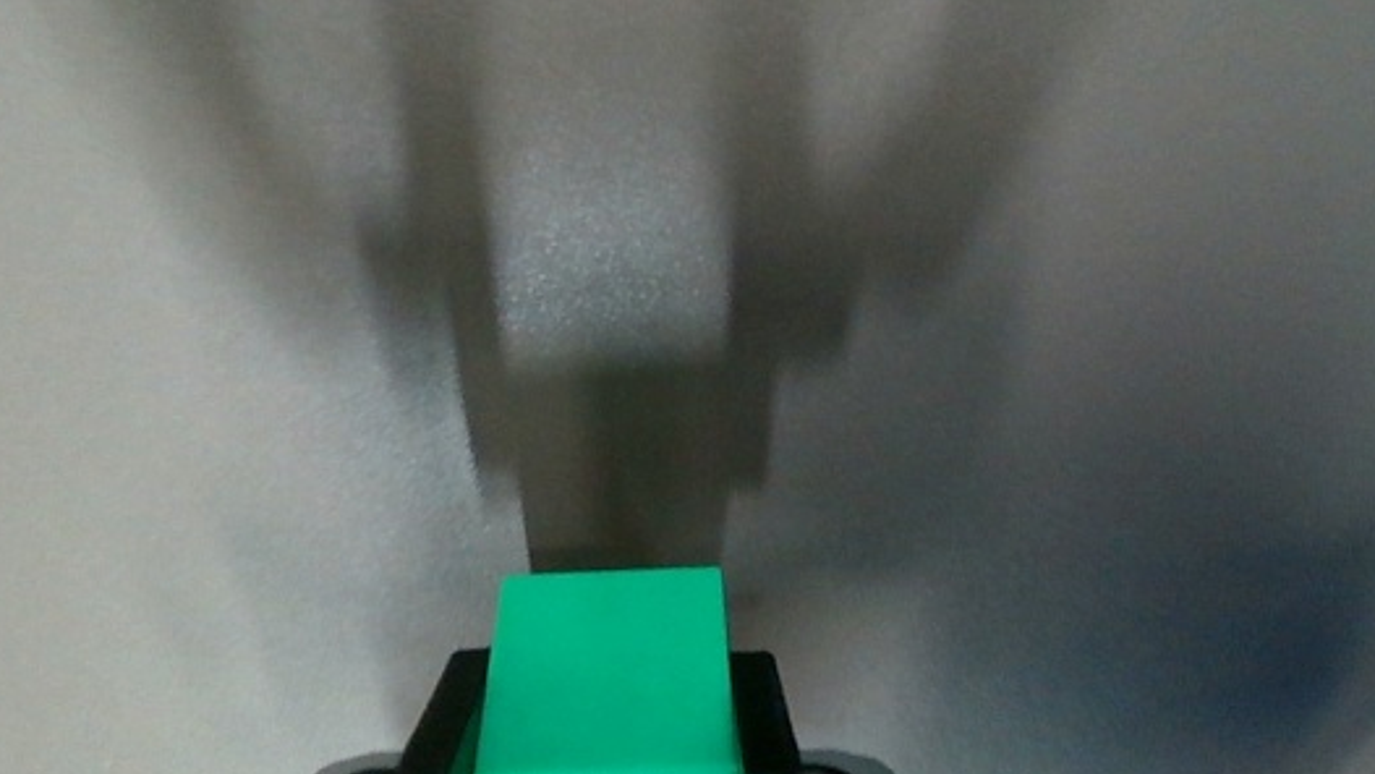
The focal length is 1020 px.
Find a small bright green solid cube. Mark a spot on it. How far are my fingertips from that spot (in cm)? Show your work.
Where the fingertips would meet: at (614, 702), depth ≈ 16.4 cm
Small bright green solid cube: at (607, 749), depth ≈ 13.4 cm
Forward = object depth - fingertip depth = 13.4 - 16.4 = -3.0 cm
Right of the fingertips ≈ 0.1 cm
Down from the fingertips ≈ -0.5 cm
Straight-line distance = √(forward² + right² + down²) = √((-3.0)² + 0.1² + (-0.5)²) = 3.0 cm
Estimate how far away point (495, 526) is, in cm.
18.3
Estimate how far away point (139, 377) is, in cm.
16.1
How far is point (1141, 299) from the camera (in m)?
0.172
